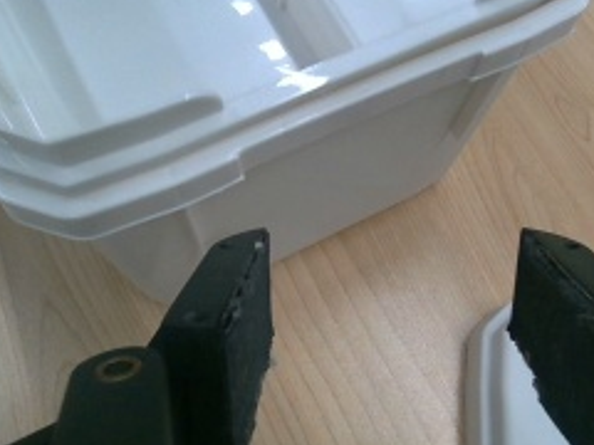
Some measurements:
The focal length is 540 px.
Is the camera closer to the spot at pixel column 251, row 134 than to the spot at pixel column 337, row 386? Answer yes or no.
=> yes
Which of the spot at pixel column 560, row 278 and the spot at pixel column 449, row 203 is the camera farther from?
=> the spot at pixel column 449, row 203
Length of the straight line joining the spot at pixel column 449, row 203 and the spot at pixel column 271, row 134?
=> 6.3 in
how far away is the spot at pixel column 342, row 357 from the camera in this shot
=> 9.3 in
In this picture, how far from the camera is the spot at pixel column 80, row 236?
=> 5.0 in
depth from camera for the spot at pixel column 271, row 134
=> 5.2 in
